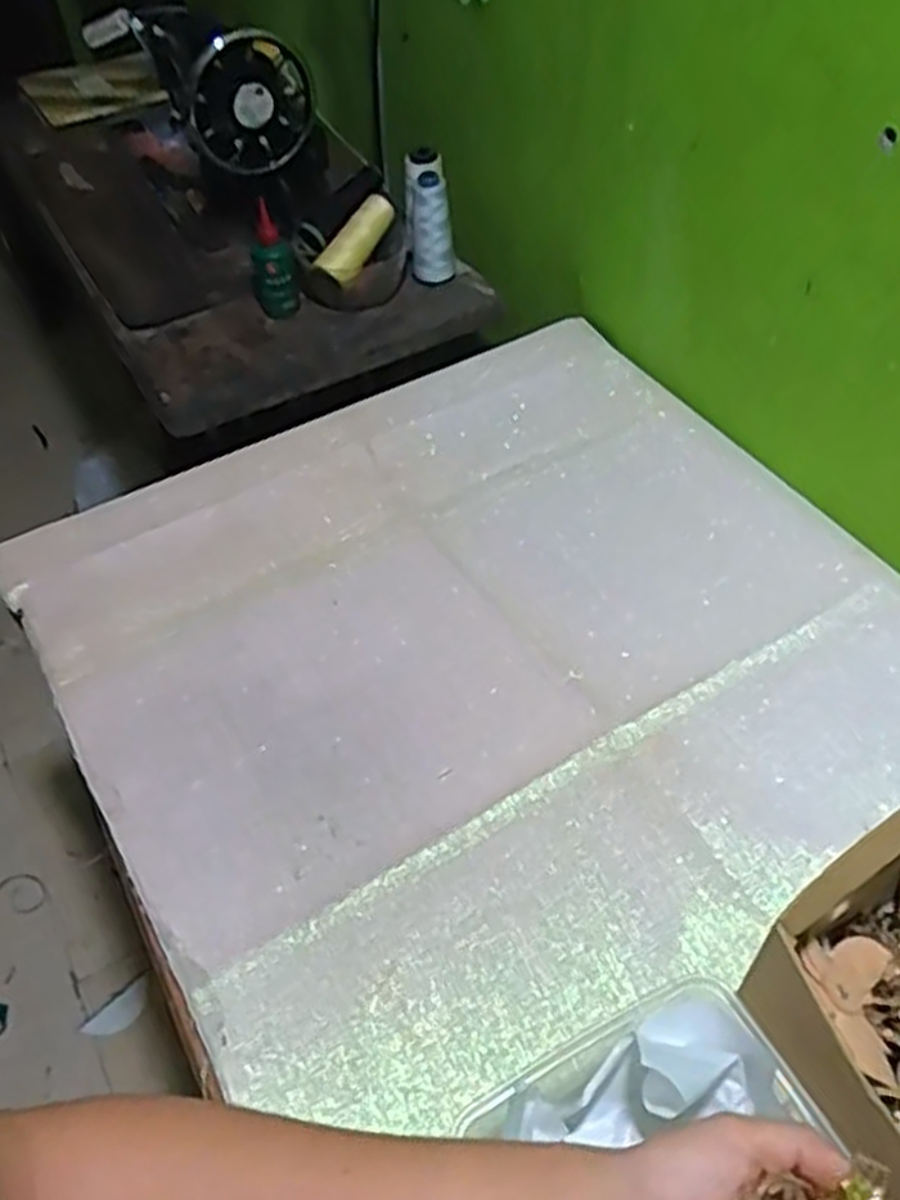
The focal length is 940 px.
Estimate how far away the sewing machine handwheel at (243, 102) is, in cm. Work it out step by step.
Edge pixels: (251, 27), (251, 178)
Real span ≈ 15.4 cm
Apparent span = 178 - 27 = 151 px
Distance = focal length × real span / apparent span = 940 × 15.4 / 151 = 95.9 cm
